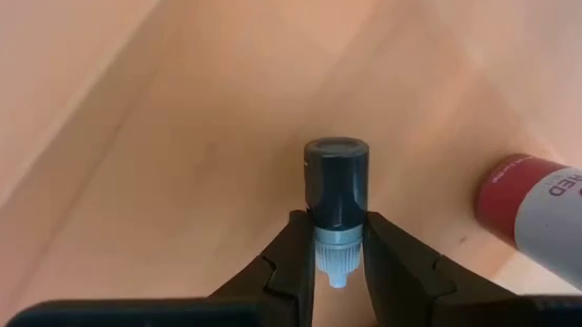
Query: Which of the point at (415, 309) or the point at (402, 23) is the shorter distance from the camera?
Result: point at (415, 309)
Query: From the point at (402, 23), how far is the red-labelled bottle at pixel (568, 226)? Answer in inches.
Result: 3.2
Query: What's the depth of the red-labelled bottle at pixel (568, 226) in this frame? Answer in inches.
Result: 3.9
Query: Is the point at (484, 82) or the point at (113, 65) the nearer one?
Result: point at (113, 65)
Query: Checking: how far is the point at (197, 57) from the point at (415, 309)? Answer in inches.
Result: 3.4
